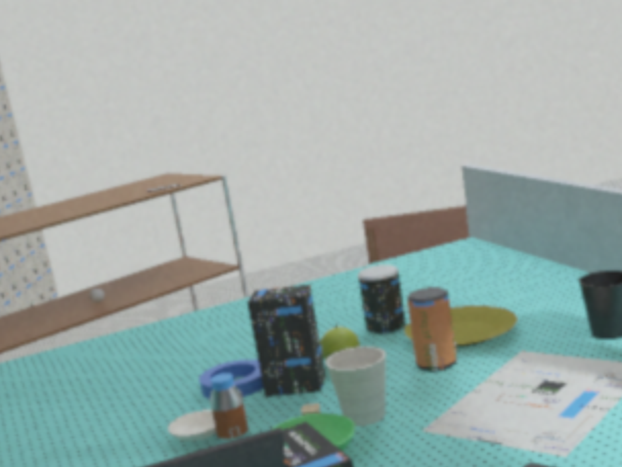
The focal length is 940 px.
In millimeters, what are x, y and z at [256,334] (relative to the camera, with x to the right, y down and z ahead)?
(-83, 157, 1440)

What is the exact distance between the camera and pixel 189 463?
85.7 cm

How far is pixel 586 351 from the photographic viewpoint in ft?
4.71

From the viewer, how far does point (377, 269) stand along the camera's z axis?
5.488 feet

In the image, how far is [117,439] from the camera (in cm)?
140.1

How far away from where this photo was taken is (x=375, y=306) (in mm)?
1642

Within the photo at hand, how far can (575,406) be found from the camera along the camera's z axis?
49.30 inches

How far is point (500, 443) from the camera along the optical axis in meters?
1.19

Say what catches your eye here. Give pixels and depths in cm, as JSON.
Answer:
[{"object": "bottle", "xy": [228, 410], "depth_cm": 129.1}, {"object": "can", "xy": [381, 300], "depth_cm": 163.7}]

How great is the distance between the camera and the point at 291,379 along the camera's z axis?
1451 mm
